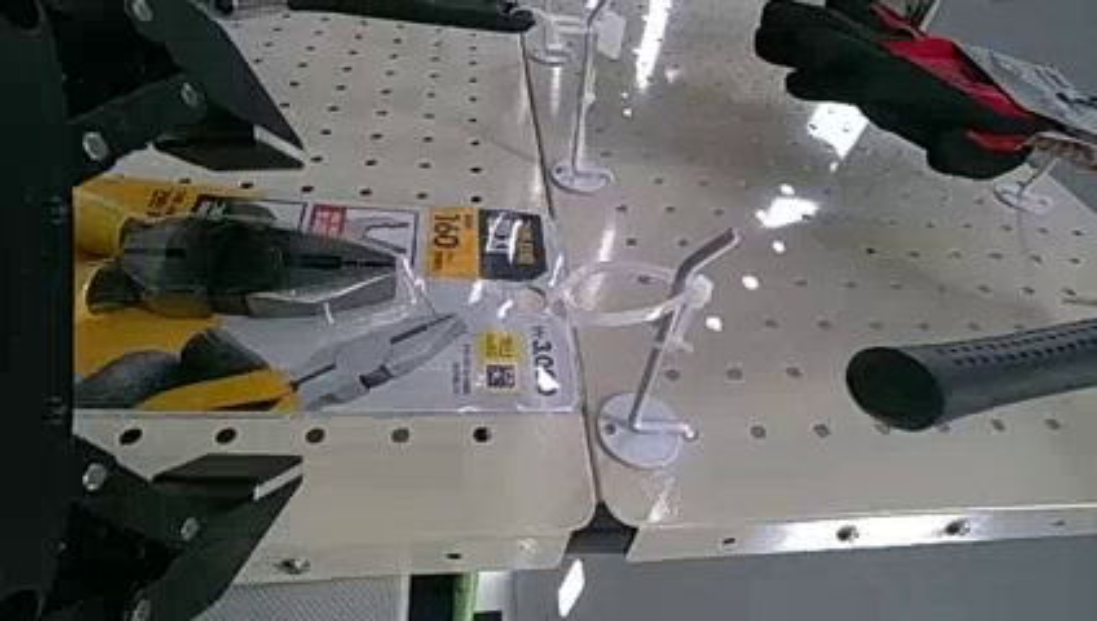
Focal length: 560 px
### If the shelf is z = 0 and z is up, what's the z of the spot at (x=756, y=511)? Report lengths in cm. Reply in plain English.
Its height is 0.0 cm.

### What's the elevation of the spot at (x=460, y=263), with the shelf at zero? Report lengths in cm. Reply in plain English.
Its height is 7.5 cm.

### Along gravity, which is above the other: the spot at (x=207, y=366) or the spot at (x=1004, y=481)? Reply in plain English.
The spot at (x=207, y=366) is higher.

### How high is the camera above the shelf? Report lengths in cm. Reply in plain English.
The camera is at 18.1 cm.

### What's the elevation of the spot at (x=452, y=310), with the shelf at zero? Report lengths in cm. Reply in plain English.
Its height is 7.4 cm.

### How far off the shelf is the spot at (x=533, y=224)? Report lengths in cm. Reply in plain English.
Its height is 7.6 cm.

